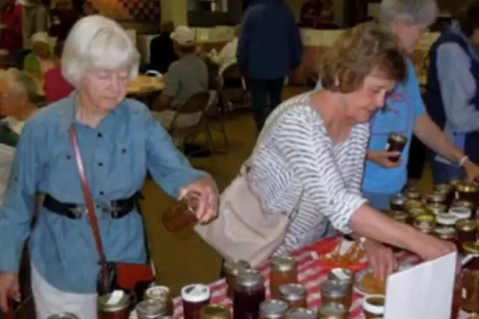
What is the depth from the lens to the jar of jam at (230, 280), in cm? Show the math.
Edge pixels: (246, 261), (227, 295)
Real size across the line of sight: about 10.7 cm
Size in the image = sqrt((246 - 227)^2 + (295 - 261)^2) = 39 px
Focal length: about 730 px
Depth = focal length * real size / size in the image = 730 * 10.7 / 39 = 200.3 cm
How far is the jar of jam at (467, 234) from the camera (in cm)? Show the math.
Edge pixels: (461, 219), (461, 249)
Real size across the line of sight: about 9.1 cm
Size in the image = 249 - 219 = 30 px
Depth = focal length * real size / size in the image = 730 * 9.1 / 30 = 221.4 cm
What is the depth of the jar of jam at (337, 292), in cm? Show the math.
Edge pixels: (320, 290), (351, 296)
Real size across the line of sight: about 8.1 cm
Size in the image = sqrt((351 - 320)^2 + (296 - 290)^2) = 32 px
Depth = focal length * real size / size in the image = 730 * 8.1 / 32 = 184.8 cm
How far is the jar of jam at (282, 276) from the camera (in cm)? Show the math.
Edge pixels: (278, 256), (278, 296)
Real size across the line of sight: about 11.0 cm
Size in the image = 296 - 256 = 40 px
Depth = focal length * real size / size in the image = 730 * 11.0 / 40 = 200.8 cm
